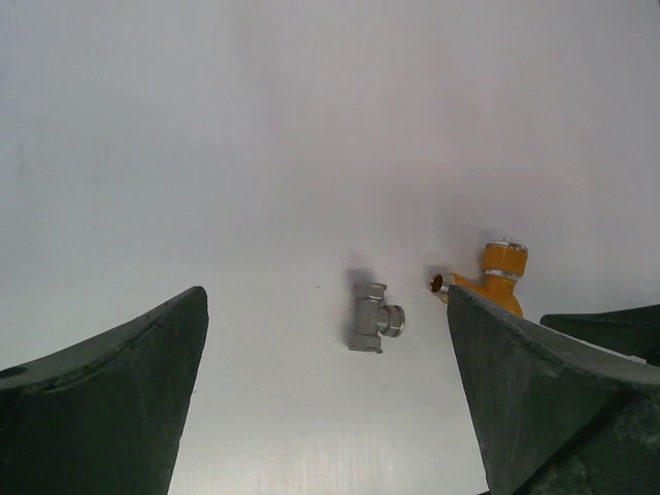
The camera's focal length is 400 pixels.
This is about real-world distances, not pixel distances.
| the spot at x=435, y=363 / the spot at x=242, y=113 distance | 10.3 inches |
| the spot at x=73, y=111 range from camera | 10.3 inches |
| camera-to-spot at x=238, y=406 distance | 10.7 inches |
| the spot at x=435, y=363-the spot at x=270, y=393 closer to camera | the spot at x=270, y=393 |
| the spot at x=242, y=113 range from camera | 12.3 inches |
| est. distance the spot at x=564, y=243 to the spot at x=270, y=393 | 14.4 inches |
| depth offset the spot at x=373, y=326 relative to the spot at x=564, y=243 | -5.7 inches |
